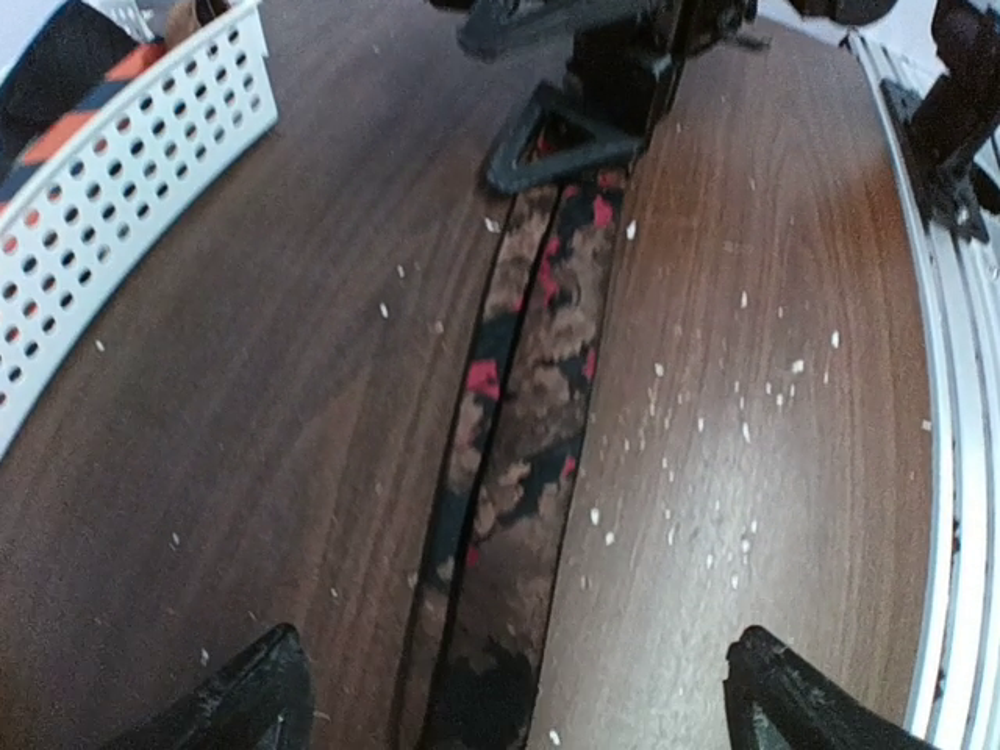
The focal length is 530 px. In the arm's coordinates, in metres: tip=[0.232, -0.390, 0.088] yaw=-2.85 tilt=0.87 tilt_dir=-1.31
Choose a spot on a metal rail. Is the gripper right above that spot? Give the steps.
Metal rail: pixel (961, 391)
Going straight down, the gripper lands at: (510, 646)
Gap right in the image ≈ 0.253 m
Gap up in the image ≈ 0.104 m
Image right, in the arm's axes = (cos(yaw), sin(yaw)) = (cos(-2.85), sin(-2.85)) = (-0.958, -0.287)
Image up, in the arm's axes = (-sin(yaw), cos(yaw)) = (0.287, -0.958)
Move = gap right * image right + gap up * image up = 0.253 * (-0.958, -0.287) + 0.104 * (0.287, -0.958) = (-0.213, -0.172) m
New position = tip + move = (0.232, -0.390) + (-0.213, -0.172) = (0.019, -0.562) m
Length of the move = sqrt((-0.213)^2 + (-0.172)^2) = 0.274 m
Lined up (within 0.02 m)? 0.274 >= 0.02, so no
